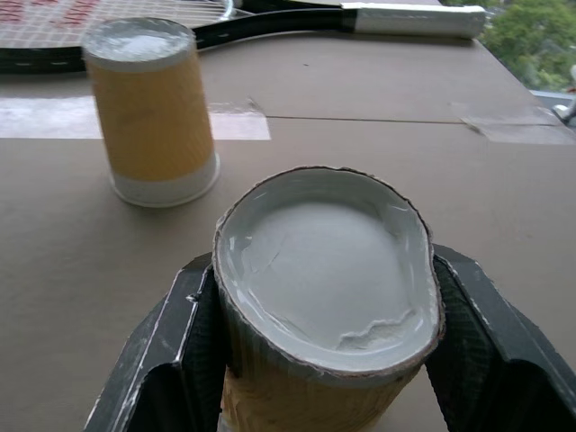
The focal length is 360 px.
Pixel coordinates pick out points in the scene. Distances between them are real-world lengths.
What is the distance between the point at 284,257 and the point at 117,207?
0.545 feet

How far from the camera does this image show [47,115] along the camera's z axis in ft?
0.877

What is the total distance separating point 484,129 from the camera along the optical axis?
0.958ft

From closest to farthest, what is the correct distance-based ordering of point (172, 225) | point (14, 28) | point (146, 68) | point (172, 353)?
point (172, 353)
point (146, 68)
point (172, 225)
point (14, 28)

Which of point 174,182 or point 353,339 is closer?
point 353,339

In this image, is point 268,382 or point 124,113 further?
point 124,113

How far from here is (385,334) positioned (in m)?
0.068

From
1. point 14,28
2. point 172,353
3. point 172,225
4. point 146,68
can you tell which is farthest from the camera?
point 14,28

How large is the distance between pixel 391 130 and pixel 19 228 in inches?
10.30

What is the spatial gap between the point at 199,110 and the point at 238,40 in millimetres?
219

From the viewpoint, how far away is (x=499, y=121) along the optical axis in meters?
0.302

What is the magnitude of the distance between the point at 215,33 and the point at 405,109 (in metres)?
0.197

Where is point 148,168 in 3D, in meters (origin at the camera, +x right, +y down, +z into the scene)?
(-0.075, -0.026, 0.196)

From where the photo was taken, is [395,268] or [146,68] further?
[146,68]

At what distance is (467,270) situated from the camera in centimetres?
7.6

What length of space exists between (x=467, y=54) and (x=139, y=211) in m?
0.387

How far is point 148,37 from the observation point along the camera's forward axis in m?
0.180

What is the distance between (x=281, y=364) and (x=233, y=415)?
4.0cm

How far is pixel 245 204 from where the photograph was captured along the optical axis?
0.083m

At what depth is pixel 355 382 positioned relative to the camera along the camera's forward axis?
0.205 ft

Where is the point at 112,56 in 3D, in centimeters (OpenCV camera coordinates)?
(-8.1, -7.6, 16.5)

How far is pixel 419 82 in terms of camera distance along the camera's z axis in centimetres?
34.0

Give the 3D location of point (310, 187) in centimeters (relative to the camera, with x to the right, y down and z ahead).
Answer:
(0.7, -0.7, 8.8)
